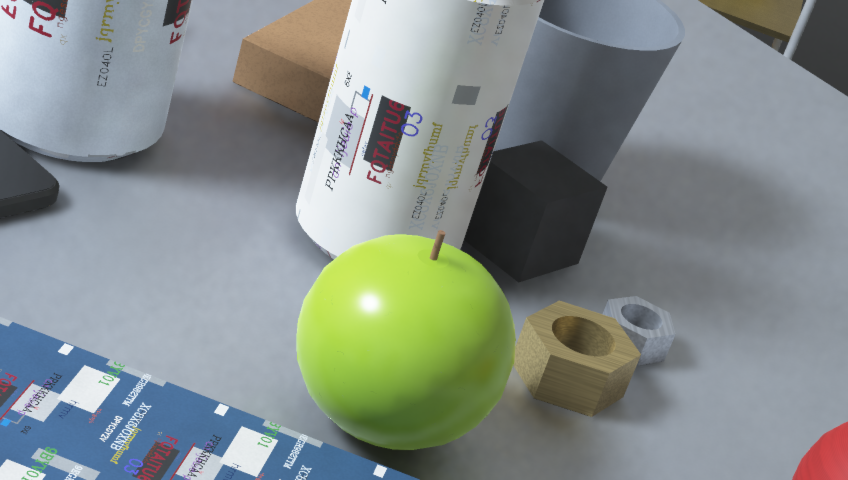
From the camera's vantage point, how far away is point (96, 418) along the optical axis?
0.512m

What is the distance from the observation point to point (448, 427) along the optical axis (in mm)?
535

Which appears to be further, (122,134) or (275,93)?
(275,93)

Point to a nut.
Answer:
[575,358]

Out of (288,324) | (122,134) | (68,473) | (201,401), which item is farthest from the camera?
(122,134)

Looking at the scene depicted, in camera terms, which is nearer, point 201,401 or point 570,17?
point 201,401

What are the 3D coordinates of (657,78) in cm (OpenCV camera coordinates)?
(10.0, -6.9, 71.3)

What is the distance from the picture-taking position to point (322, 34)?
30.30 inches

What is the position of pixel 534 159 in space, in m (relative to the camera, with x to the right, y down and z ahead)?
(0.045, -0.033, 0.686)

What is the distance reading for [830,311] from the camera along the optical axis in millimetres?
727

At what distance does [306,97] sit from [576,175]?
134 mm

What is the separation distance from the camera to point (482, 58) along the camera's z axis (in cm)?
59.9

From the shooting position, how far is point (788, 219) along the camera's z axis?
2.603 ft

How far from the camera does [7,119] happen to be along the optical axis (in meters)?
0.650

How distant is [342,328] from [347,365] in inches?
0.46

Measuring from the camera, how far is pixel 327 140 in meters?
0.633

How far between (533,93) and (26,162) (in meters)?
0.211

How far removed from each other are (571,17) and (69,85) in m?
0.241
